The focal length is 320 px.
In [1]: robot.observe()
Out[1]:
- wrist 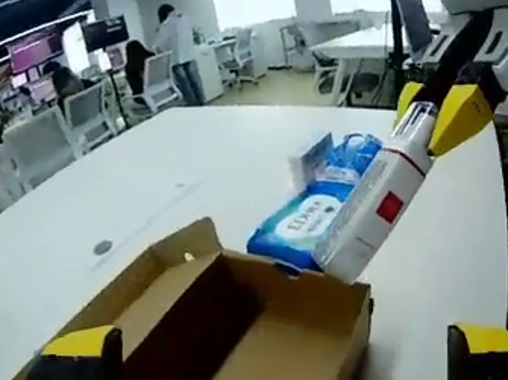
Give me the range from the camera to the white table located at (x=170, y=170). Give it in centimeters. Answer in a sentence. I'd estimate 73.4 cm.
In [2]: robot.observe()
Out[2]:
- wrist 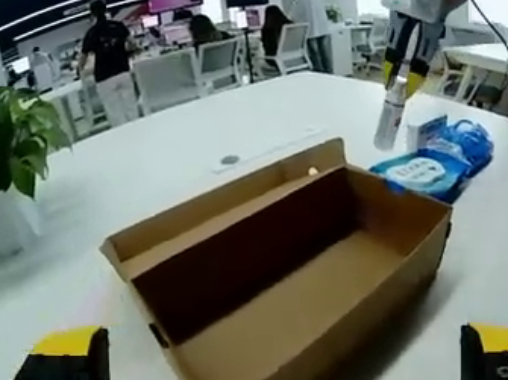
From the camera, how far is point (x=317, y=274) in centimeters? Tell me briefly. Depth: 35.8 cm.
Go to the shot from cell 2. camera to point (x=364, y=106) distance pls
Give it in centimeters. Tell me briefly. 84.5 cm from the camera.
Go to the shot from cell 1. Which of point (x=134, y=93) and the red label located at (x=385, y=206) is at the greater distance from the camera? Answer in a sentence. It's point (x=134, y=93).
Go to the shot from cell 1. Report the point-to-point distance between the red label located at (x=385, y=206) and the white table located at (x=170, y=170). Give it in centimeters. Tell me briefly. Roughly 63.0 cm in a straight line.
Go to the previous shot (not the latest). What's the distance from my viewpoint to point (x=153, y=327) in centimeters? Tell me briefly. 24.6 cm, roughly.
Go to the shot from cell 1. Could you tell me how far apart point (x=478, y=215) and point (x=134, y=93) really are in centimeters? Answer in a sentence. My estimate is 322.2 cm.
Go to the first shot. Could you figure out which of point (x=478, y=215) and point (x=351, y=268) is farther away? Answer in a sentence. It's point (x=478, y=215).
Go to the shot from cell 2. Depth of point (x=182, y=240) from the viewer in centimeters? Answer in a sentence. That's 42.2 cm.
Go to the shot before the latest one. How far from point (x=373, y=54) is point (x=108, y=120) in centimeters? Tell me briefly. Around 228.5 cm, point to point.
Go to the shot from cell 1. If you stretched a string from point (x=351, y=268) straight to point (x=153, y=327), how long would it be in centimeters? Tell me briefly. Around 17.5 cm, point to point.
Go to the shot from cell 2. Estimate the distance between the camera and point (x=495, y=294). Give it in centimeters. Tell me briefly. Roughly 27.1 cm from the viewpoint.
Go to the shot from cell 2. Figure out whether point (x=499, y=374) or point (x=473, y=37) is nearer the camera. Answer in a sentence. It's point (x=499, y=374).
